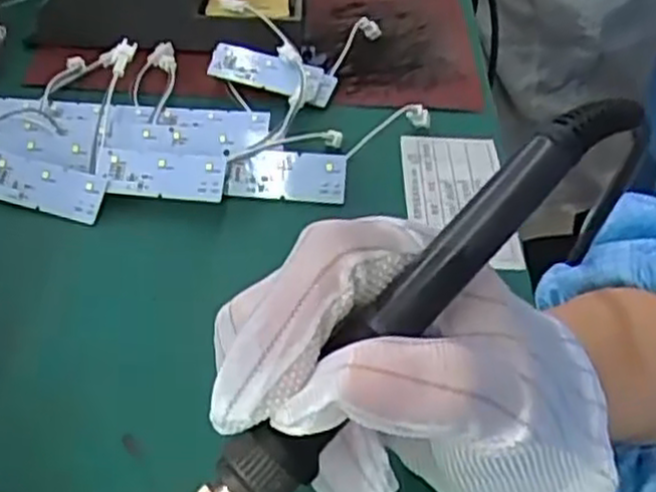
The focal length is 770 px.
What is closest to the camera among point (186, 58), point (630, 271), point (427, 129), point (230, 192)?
point (630, 271)

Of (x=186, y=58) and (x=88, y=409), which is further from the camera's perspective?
(x=186, y=58)

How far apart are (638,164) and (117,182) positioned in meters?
0.633

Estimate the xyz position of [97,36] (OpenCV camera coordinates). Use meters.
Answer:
(-0.151, -0.138, 0.487)

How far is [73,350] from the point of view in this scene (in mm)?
317

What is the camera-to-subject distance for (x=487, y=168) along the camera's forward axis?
424 mm

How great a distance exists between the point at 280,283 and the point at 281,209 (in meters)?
0.195

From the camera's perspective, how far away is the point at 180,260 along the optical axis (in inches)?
13.74

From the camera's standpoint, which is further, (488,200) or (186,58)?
(186,58)

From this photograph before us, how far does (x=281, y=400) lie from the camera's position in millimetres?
185

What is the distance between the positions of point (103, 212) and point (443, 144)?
187mm

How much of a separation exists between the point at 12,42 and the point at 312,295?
14.90 inches

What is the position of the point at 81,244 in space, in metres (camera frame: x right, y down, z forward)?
(-0.116, 0.000, 0.355)

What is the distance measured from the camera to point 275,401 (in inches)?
7.25

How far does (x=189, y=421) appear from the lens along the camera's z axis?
0.291m

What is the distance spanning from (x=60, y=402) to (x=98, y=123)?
6.65 inches

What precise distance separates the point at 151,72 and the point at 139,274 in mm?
174

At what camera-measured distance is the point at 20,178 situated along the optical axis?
1.217ft

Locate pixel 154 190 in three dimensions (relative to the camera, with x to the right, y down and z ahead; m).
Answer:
(-0.085, -0.027, 0.371)

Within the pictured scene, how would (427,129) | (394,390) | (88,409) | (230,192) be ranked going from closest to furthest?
(394,390) < (88,409) < (230,192) < (427,129)

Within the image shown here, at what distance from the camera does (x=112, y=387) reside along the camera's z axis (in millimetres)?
301

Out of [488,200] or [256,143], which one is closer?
[488,200]

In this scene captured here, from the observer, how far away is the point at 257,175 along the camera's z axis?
388 mm
